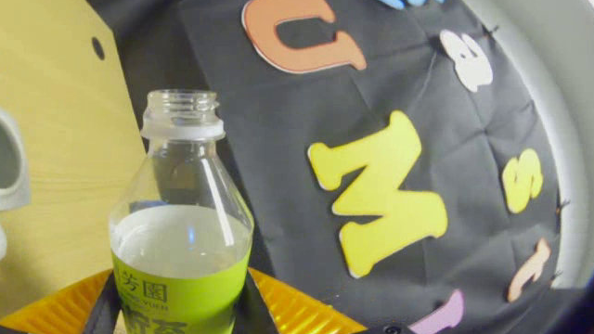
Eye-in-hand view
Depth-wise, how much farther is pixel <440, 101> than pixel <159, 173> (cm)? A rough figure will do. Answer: About 71cm.
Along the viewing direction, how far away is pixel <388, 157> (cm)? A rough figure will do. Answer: About 71cm.
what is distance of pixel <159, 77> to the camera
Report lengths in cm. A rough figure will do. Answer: About 62cm.
